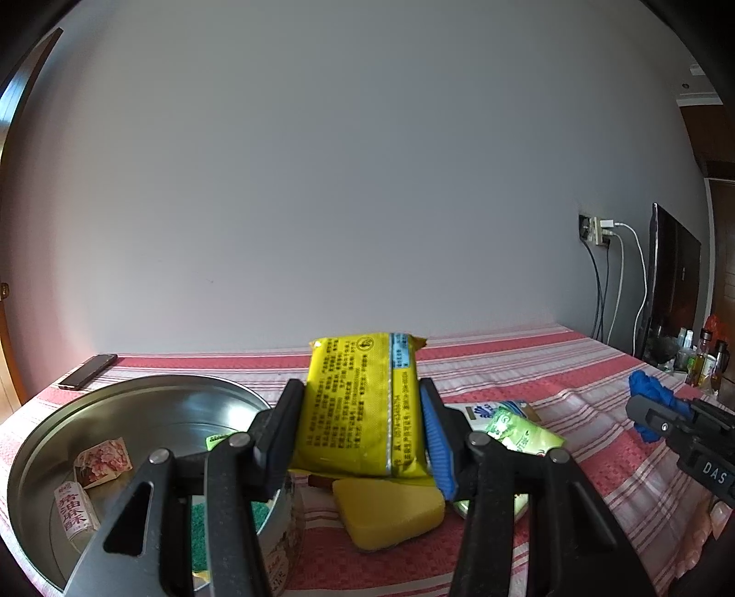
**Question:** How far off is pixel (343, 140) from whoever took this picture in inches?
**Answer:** Approx. 17.3 in

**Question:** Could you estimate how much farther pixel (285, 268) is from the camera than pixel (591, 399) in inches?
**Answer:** Approx. 8.3 in

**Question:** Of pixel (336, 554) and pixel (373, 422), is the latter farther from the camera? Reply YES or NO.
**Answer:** NO

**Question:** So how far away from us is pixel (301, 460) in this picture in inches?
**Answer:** Approx. 3.6 in

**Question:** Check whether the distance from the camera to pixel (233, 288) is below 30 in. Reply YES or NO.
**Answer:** YES

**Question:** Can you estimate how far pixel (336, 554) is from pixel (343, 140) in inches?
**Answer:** Approx. 22.1 in

